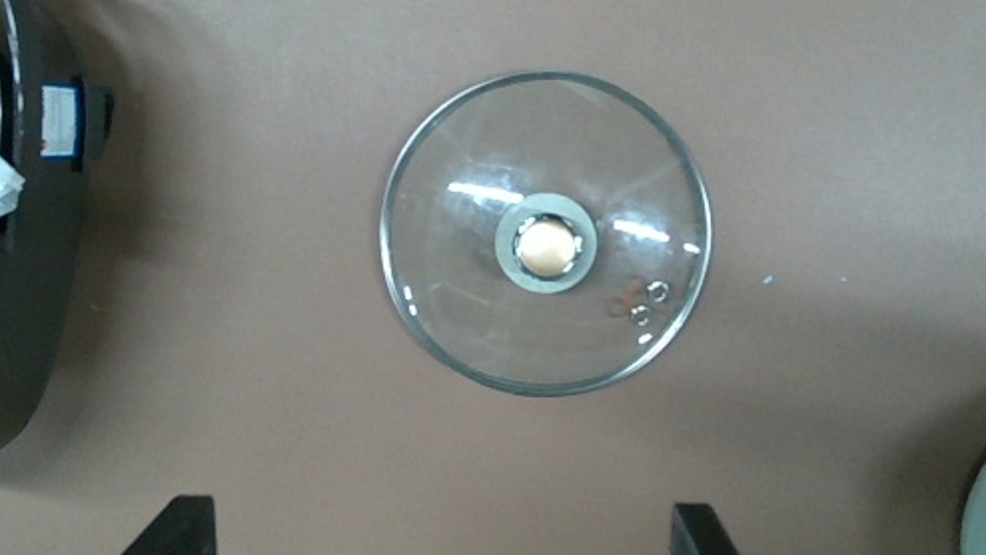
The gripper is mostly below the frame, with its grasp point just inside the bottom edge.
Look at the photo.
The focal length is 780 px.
What direction, left or right, puts the gripper in line with the lid at column 547, row 232?
[1] left
[2] right
2
End effector frame, image vertical: up or down toward the lid at column 547, row 232?
[1] up
[2] down
1
How far forward is the lid at column 547, row 232, measured from the fingertips along where the gripper points?
[1] 35.3 cm
[2] 23.6 cm
1
